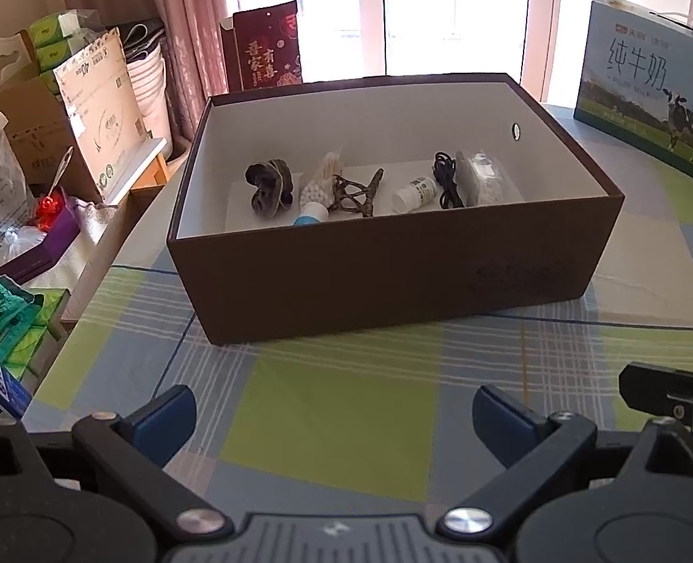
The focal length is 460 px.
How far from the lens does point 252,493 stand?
286 mm

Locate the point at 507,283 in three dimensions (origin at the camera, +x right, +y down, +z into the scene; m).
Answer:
(0.133, 0.002, 0.361)

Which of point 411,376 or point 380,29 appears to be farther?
point 380,29

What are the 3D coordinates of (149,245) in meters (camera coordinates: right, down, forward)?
(-0.219, -0.040, 0.474)

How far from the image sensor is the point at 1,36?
3.969ft

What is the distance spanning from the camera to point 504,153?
1.723ft

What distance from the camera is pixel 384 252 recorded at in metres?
0.316

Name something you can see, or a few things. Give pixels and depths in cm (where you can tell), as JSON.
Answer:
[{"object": "milk carton", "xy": [665, 93], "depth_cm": 49.3}, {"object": "small white bottle", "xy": [416, 193], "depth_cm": 47.2}, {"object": "clear packet", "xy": [484, 184]}, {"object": "dark hair clip", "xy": [269, 189], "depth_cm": 45.7}, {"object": "black cable", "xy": [444, 178]}, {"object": "blue cap", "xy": [304, 221]}]

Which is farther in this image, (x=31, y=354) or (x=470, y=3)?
(x=470, y=3)

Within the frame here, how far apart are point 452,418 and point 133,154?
1335mm

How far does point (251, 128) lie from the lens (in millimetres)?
489

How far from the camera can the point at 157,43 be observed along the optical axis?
51.92 inches

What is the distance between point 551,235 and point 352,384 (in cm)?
19.3

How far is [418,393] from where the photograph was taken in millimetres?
340

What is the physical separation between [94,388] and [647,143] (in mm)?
771

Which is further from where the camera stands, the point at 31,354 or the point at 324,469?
the point at 31,354

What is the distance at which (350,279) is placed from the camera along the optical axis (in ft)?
1.091

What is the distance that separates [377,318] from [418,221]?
10.5cm
